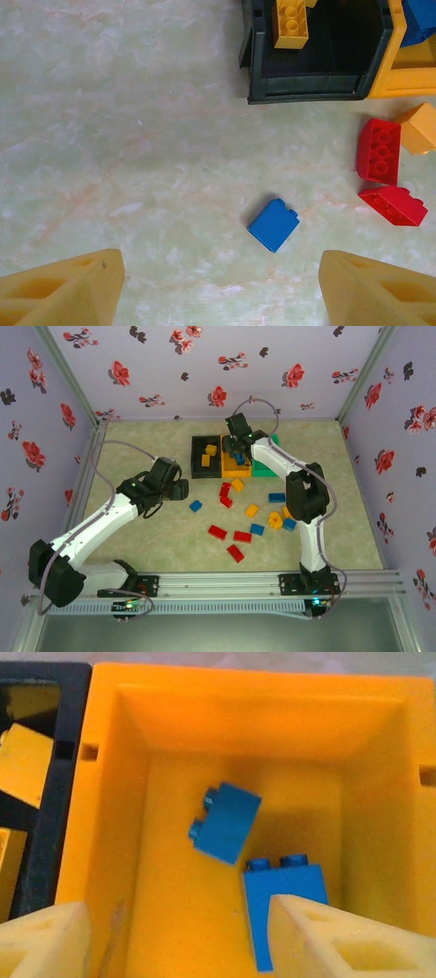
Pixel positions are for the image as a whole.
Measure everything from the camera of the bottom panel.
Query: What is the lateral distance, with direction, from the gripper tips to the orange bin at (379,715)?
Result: Right: 7.3 cm.
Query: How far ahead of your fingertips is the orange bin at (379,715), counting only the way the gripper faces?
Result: 6.9 cm.
